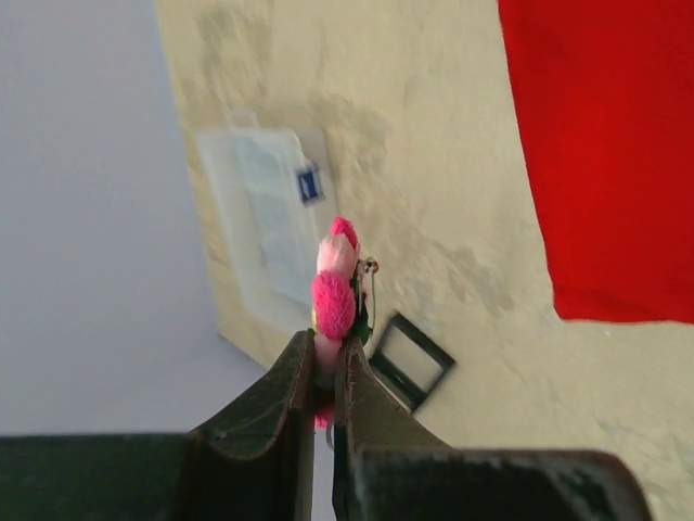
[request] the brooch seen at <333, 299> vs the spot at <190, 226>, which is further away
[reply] The spot at <190, 226>.
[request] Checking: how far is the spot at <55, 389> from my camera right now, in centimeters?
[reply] 56.0 centimeters.
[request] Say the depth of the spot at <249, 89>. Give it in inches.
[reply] 16.6 inches.
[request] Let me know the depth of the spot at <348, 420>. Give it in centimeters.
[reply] 7.9 centimeters.
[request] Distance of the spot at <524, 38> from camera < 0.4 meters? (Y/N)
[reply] Y.
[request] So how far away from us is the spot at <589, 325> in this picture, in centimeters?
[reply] 29.5 centimeters.
